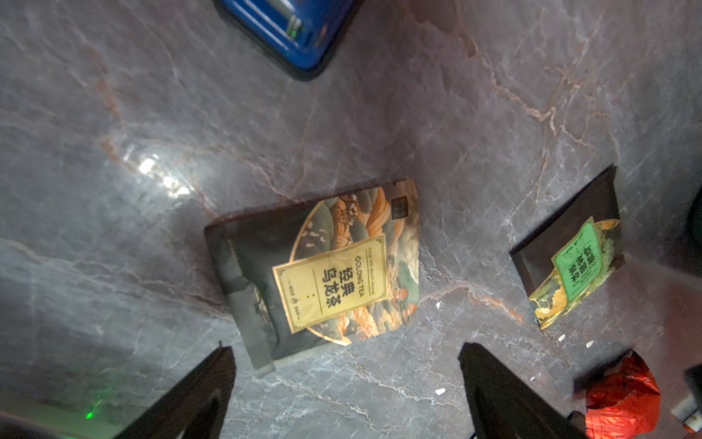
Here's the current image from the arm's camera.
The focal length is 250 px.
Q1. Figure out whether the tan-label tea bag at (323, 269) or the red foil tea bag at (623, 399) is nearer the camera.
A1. The tan-label tea bag is closer to the camera.

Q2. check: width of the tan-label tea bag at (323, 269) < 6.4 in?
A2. yes

